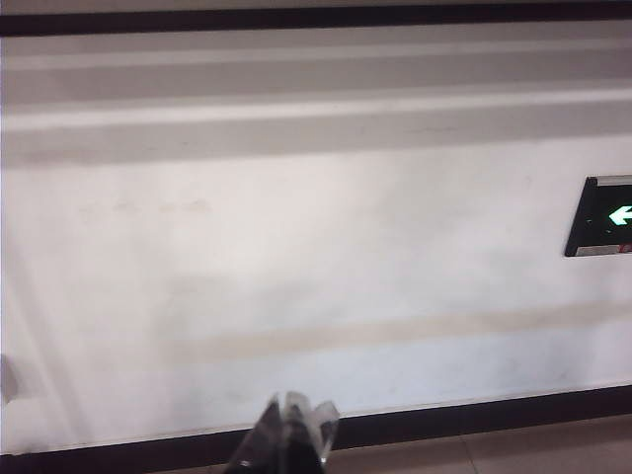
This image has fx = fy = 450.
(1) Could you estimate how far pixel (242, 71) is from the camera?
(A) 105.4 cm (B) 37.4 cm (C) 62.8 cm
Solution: (C)
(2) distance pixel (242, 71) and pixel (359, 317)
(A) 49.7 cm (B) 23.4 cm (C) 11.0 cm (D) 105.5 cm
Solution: (A)
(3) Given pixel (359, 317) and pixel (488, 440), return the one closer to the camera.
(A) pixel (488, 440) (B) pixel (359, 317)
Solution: (B)
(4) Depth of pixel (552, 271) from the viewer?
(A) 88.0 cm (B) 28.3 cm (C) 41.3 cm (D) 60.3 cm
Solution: (A)
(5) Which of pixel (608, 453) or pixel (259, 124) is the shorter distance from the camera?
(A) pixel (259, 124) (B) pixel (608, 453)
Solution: (A)
